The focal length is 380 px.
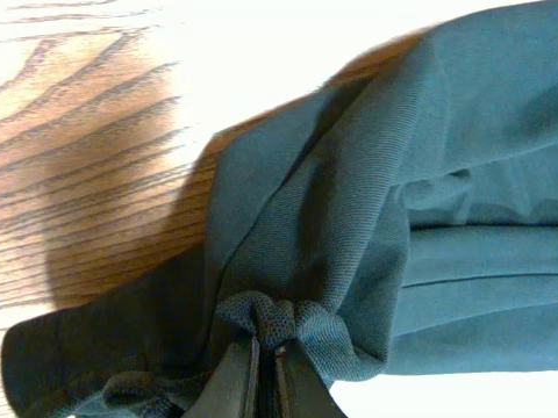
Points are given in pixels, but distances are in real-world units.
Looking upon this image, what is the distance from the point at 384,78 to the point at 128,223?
14.4cm

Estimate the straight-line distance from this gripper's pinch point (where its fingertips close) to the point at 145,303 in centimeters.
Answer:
11.3

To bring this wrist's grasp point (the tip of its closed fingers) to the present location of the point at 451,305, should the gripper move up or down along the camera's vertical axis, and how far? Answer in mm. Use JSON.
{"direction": "down", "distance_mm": 24}

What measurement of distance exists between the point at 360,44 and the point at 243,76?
0.060 meters

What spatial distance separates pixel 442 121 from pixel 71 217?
0.633 feet

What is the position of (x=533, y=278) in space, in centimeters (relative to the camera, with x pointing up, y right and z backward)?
(-4.3, 15.7, -23.6)

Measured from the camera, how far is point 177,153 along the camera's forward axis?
0.183 m

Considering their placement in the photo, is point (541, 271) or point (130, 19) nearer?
point (130, 19)

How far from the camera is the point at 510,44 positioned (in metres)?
0.196

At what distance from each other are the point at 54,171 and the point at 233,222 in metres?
0.088

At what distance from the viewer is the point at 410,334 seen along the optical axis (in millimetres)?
231

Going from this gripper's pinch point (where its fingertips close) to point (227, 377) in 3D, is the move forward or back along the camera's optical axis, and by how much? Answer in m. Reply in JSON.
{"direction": "back", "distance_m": 0.030}

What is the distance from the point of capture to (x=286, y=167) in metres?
0.182

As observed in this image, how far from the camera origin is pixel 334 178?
172mm

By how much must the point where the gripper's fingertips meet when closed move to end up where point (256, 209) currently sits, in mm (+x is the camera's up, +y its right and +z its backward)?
(34, -7, -85)

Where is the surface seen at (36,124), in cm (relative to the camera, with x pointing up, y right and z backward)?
(3.8, -10.9, -16.6)

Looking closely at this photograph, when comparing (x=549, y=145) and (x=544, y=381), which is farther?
(x=544, y=381)

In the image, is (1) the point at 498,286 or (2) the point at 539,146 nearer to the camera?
(2) the point at 539,146

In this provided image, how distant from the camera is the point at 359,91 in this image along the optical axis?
0.611 feet

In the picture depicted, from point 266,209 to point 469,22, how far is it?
0.137 m

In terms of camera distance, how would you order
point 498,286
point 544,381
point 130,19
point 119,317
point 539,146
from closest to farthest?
1. point 130,19
2. point 119,317
3. point 539,146
4. point 498,286
5. point 544,381

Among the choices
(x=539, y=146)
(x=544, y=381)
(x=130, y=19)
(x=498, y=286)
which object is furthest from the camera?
(x=544, y=381)

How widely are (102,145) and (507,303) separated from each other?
25.1 cm

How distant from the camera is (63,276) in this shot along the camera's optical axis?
7.49 inches

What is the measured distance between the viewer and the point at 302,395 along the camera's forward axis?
0.198 ft

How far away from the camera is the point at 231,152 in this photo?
0.591ft

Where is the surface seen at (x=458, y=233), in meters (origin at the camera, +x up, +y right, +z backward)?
(-0.014, 0.103, -0.219)
